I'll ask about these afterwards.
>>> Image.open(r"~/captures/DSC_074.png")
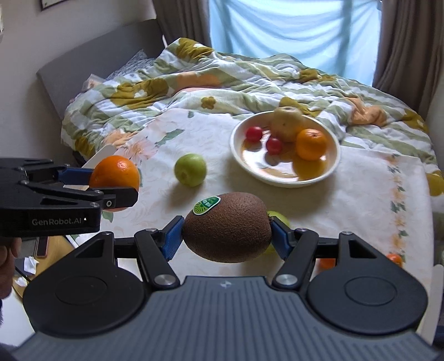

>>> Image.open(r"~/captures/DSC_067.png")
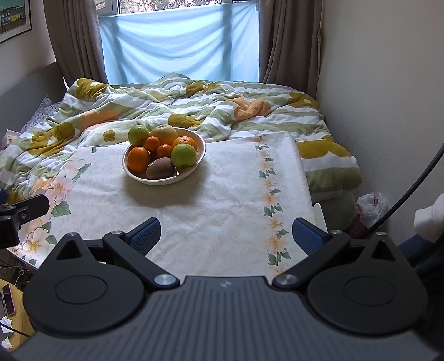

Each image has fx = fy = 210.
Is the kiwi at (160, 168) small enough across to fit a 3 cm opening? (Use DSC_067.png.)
no
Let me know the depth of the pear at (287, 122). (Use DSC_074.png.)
Close to 34.4 cm.
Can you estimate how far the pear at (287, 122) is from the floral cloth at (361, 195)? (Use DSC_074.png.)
It's about 17.9 cm.
